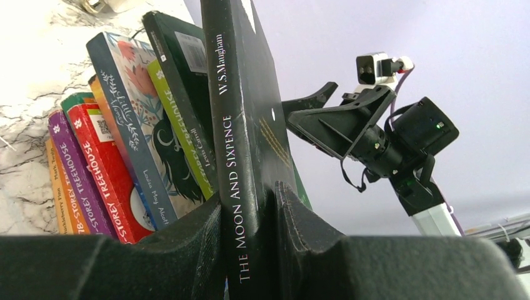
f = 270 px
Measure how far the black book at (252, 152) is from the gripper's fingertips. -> around 37 millimeters
